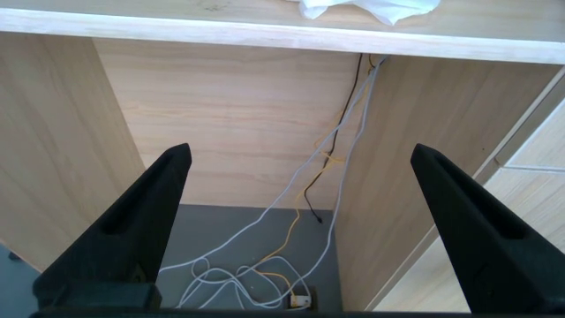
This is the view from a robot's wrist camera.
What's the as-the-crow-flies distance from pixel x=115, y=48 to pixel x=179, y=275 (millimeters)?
About 766 millimeters, straight-line.

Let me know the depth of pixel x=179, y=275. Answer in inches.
It's about 42 inches away.

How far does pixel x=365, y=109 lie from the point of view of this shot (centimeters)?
Its depth is about 87 centimeters.

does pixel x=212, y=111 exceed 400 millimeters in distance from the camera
Yes

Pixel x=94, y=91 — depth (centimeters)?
Its depth is about 79 centimeters.

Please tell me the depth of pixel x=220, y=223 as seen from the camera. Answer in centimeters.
The camera is 120 centimeters from pixel x=220, y=223.

